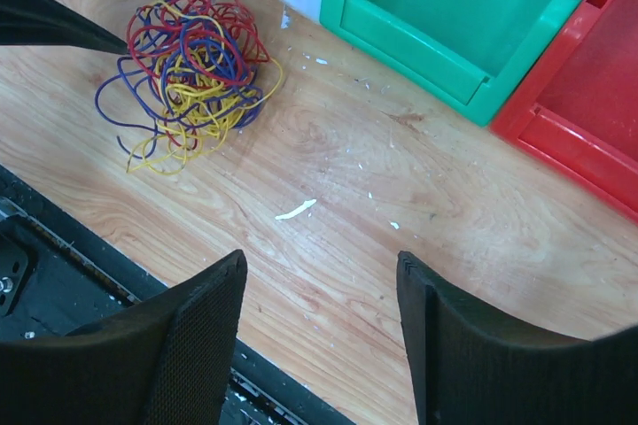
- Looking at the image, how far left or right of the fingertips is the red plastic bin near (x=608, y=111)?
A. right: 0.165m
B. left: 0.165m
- A
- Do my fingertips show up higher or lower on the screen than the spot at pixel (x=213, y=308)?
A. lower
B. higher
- B
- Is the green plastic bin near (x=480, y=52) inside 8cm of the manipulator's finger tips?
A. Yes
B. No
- B
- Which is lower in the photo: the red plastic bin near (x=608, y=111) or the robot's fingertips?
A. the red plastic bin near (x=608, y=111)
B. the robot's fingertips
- B
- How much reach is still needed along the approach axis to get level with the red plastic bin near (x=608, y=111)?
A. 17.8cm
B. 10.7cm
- B
